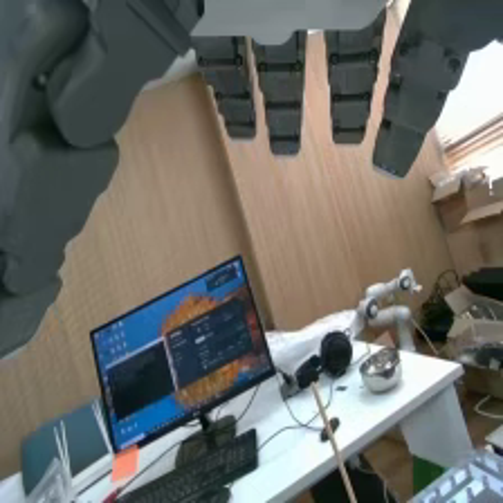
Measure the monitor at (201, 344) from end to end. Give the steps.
Physical size ≈ 53.2 cm
Edge pixels: (104, 393), (257, 317)
Size in the image = sqrt((257 - 104)^2 + (393 - 317)^2) = 171 px
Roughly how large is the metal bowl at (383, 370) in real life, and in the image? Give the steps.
Physical size ≈ 10.2 cm
Edge pixels: (364, 381), (400, 362)
Size in the image = sqrt((400 - 364)^2 + (381 - 362)^2) = 41 px
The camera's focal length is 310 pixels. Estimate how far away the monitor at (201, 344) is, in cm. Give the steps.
Distance from the camera = focal length * physical size / size in the image = 310 * 53.2 / 171 = 96.4 cm
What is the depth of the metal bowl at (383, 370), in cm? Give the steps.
Distance from the camera = focal length * physical size / size in the image = 310 * 10.2 / 41 = 77.1 cm
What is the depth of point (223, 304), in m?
1.045
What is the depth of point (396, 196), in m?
3.081
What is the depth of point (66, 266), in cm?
256.3
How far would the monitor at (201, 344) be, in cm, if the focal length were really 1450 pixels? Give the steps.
Distance from the camera = focal length * physical size / size in the image = 1450 * 53.2 / 171 = 451.1 cm
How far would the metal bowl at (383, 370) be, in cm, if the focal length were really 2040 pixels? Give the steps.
Distance from the camera = focal length * physical size / size in the image = 2040 * 10.2 / 41 = 507.5 cm
